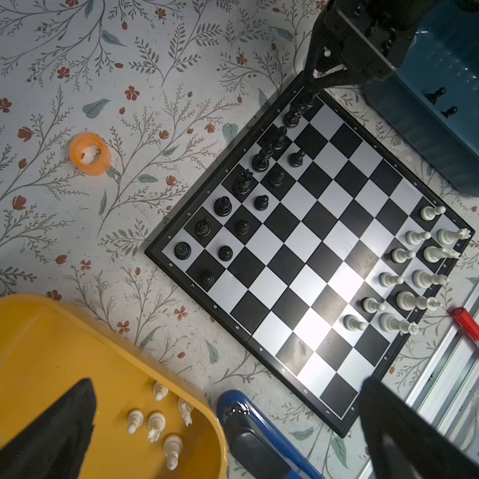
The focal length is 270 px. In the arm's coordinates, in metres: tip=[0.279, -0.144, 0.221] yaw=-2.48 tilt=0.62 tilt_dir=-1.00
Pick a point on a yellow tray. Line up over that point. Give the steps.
Yellow tray: pixel (30, 345)
Where the gripper would land: (212, 319)
Gap right in the picture: about -0.186 m
Gap up in the picture: about -0.021 m
Picture right, in the arm's axes = (cos(yaw), sin(yaw)) = (cos(-2.48), sin(-2.48)) = (-0.789, -0.614)
Picture up, in the arm's axes = (-sin(yaw), cos(yaw)) = (0.614, -0.789)
Move = gap right * picture right + gap up * picture up = -0.186 * (-0.789, -0.614) + (-0.021) * (0.614, -0.789) = (0.134, 0.131) m
Target = tip + move = (0.279, -0.144) + (0.134, 0.131) = (0.413, -0.013) m
Length of the move = sqrt(0.134^2 + 0.131^2) = 0.187 m
Lined up already (within 0.02 m)? 0.187 >= 0.02, so no
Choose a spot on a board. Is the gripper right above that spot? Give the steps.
Board: pixel (296, 278)
Where the gripper would land: (212, 319)
Gap right in the picture: about 0.094 m
Gap up in the picture: about 0.041 m
Picture right, in the arm's axes = (cos(yaw), sin(yaw)) = (cos(-2.48), sin(-2.48)) = (-0.789, -0.614)
Picture up, in the arm's axes = (-sin(yaw), cos(yaw)) = (0.614, -0.789)
Move = gap right * picture right + gap up * picture up = 0.094 * (-0.789, -0.614) + 0.041 * (0.614, -0.789) = (-0.049, -0.090) m
Target = tip + move = (0.279, -0.144) + (-0.049, -0.090) = (0.230, -0.234) m
Length of the move = sqrt((-0.049)^2 + (-0.090)^2) = 0.102 m
Lined up (within 0.02 m)? 0.102 >= 0.02, so no
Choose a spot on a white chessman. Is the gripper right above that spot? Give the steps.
White chessman: pixel (448, 236)
Where the gripper would land: (212, 319)
Gap right in the picture: about 0.277 m
Gap up in the picture: about 0.084 m
Picture right, in the arm's axes = (cos(yaw), sin(yaw)) = (cos(-2.48), sin(-2.48)) = (-0.789, -0.614)
Picture up, in the arm's axes = (-sin(yaw), cos(yaw)) = (0.614, -0.789)
Move = gap right * picture right + gap up * picture up = 0.277 * (-0.789, -0.614) + 0.084 * (0.614, -0.789) = (-0.167, -0.236) m
Target = tip + move = (0.279, -0.144) + (-0.167, -0.236) = (0.112, -0.380) m
Length of the move = sqrt((-0.167)^2 + (-0.236)^2) = 0.289 m
Lined up (within 0.02 m)? 0.289 >= 0.02, so no
